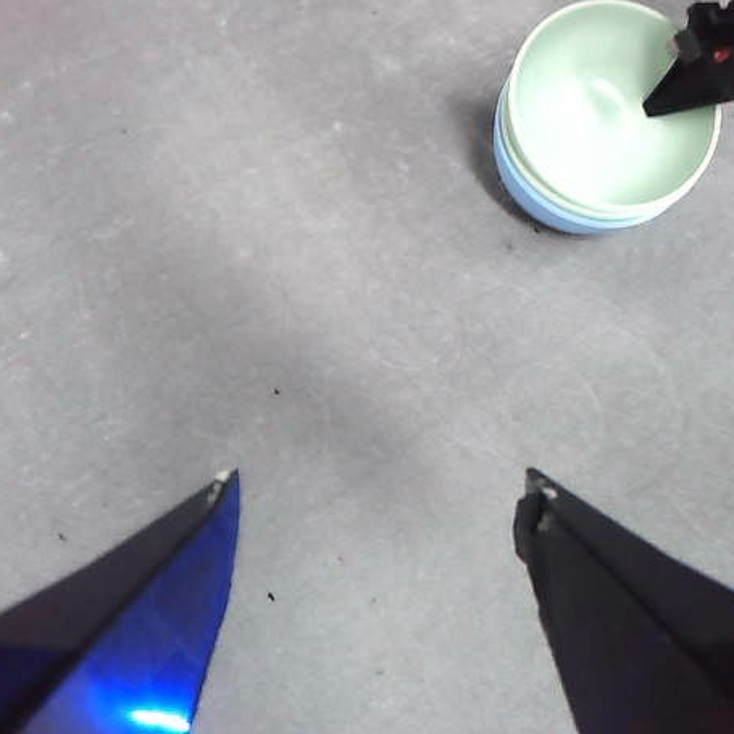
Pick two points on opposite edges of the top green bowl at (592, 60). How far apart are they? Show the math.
True size ≈ 14.1 cm
Edges: (554, 15), (659, 208)
Apparent size = √((659 − 554)² + (208 − 15)²) = 220 px
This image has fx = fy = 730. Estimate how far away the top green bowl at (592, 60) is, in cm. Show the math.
Depth = focal length × true size ÷ apparent size = 730 × 14.1 ÷ 220 = 46.8 cm
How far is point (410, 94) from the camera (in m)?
0.57
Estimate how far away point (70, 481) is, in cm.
43.4
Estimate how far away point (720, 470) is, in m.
0.45
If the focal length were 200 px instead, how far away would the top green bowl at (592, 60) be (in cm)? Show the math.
Depth = focal length × true size ÷ apparent size = 200 × 14.1 ÷ 220 = 12.8 cm
